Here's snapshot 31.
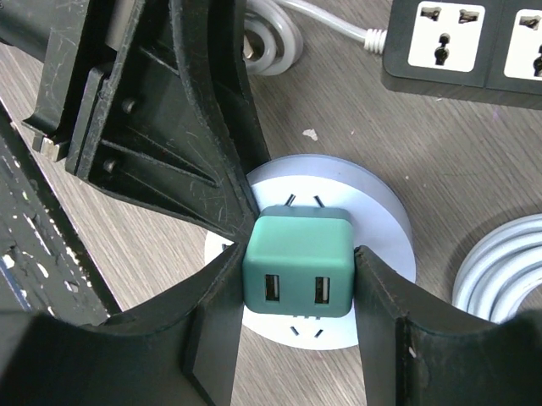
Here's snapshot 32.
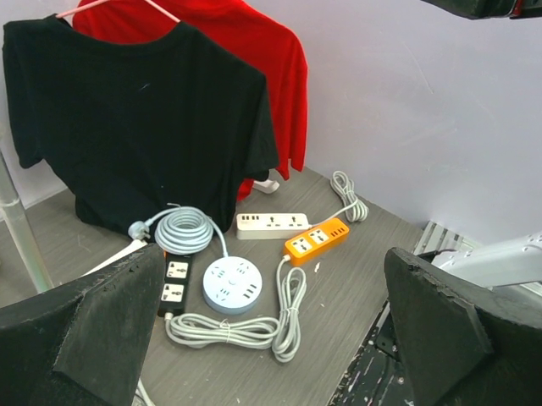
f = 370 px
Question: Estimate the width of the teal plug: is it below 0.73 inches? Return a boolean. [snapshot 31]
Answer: False

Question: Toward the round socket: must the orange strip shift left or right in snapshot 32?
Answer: Left

